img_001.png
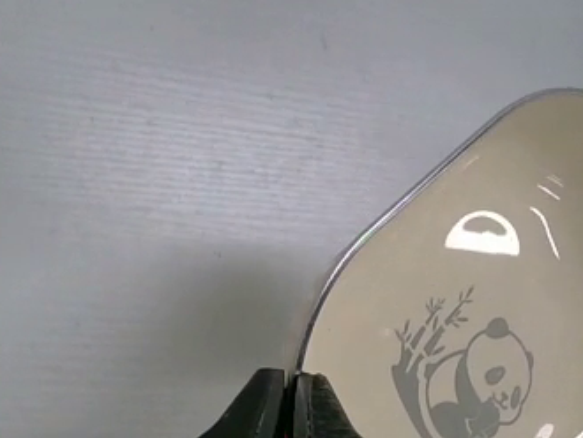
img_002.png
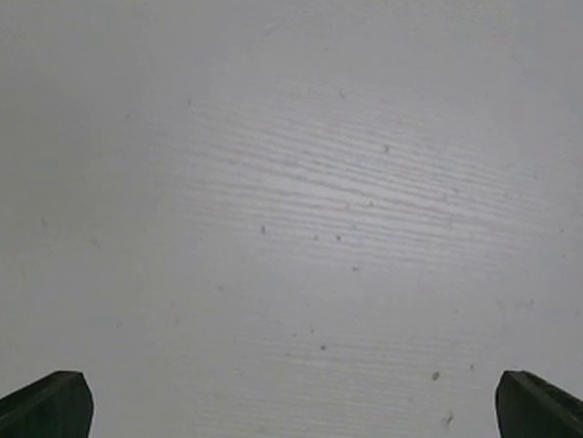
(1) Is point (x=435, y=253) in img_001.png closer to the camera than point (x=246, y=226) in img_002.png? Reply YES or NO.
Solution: YES
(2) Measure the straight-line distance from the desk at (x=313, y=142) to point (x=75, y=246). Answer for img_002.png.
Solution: approx. 14.1 centimeters
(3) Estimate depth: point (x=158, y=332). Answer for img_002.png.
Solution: approx. 35.8 centimeters
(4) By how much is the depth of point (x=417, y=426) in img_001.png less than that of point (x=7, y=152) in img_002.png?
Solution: 17.1 centimeters
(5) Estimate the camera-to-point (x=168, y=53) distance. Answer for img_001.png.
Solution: approx. 29.5 centimeters
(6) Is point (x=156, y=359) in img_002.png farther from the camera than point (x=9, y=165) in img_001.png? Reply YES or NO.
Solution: YES
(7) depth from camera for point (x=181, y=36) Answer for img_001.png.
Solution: approx. 29.8 centimeters
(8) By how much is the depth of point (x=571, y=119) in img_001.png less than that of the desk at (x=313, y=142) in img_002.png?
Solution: 20.2 centimeters
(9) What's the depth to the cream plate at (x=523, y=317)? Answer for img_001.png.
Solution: approx. 20.6 centimeters
